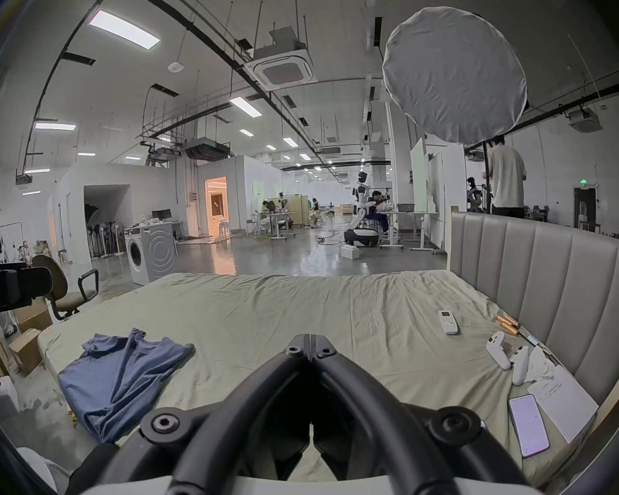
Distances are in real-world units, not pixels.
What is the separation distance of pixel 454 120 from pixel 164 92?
7.855 meters

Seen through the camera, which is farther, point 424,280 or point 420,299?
point 424,280

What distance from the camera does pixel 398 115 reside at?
512.9 cm

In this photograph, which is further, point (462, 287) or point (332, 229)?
point (332, 229)

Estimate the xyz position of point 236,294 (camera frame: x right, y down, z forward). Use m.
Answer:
(-0.359, 0.233, 0.980)

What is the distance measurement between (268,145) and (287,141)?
816mm

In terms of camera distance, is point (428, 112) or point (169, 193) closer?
point (428, 112)

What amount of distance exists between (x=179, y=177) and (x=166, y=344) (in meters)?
8.298

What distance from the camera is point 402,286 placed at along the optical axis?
0.948 m

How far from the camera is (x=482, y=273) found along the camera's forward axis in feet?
2.332

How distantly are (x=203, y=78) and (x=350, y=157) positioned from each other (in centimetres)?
581.3

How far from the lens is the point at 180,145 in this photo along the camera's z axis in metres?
6.116

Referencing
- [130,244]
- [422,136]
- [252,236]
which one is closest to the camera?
[130,244]

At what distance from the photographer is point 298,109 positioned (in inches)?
278.90

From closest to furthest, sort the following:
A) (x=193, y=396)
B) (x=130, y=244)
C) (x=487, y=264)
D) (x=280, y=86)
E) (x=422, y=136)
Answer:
1. (x=193, y=396)
2. (x=487, y=264)
3. (x=130, y=244)
4. (x=280, y=86)
5. (x=422, y=136)

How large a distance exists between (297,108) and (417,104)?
25.083ft

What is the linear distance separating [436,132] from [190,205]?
8.112 metres

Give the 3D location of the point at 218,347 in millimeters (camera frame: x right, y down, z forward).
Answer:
(-283, 310, 566)

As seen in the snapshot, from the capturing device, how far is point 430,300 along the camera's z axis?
0.768 meters

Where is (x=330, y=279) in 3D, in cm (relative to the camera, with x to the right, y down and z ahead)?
(11.5, 17.5, 112.9)

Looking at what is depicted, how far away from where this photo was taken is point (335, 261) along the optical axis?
3311 millimetres

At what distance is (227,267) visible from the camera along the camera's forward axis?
342.5 cm

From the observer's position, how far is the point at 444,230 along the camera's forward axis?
10.158 feet
